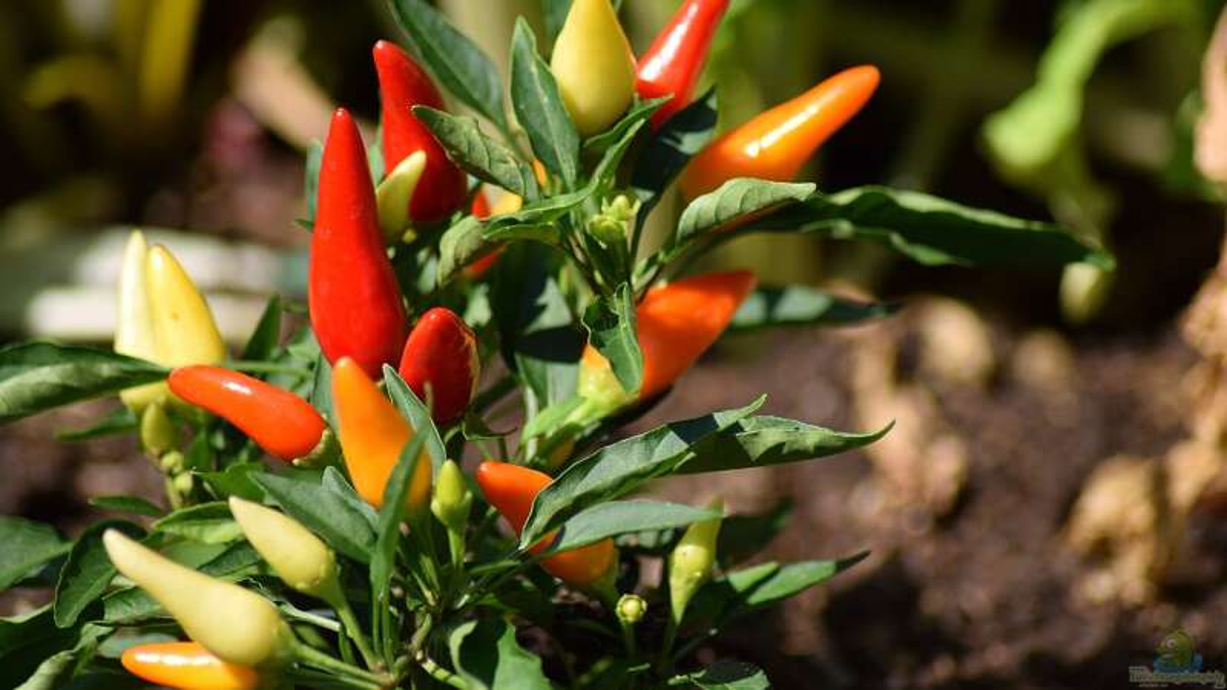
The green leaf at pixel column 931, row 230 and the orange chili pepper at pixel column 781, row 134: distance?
3.6 cm
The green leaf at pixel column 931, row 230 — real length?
6.5 cm
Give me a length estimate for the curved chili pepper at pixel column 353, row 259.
4.1 cm
